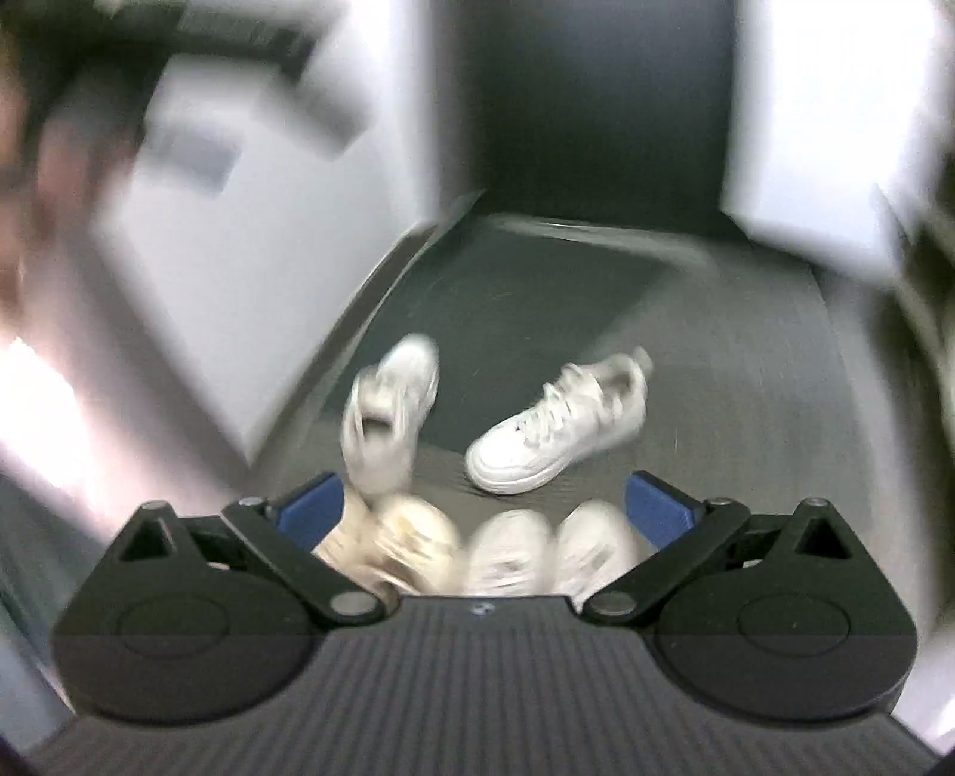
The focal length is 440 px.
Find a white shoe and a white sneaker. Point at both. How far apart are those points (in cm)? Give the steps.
White shoe: pixel (595, 407), depth ≈ 60.8 cm
White sneaker: pixel (393, 394), depth ≈ 60.8 cm
Difference across the image ≈ 28.4 cm
Depth difference = 60.8 - 60.8 = 0.0 cm
Distance = √(difference across the image² + depth difference²) = √(28.4² + 0.0²) = 28.4 cm
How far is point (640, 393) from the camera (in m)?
0.61
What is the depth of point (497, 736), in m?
0.04
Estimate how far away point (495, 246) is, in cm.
102.8
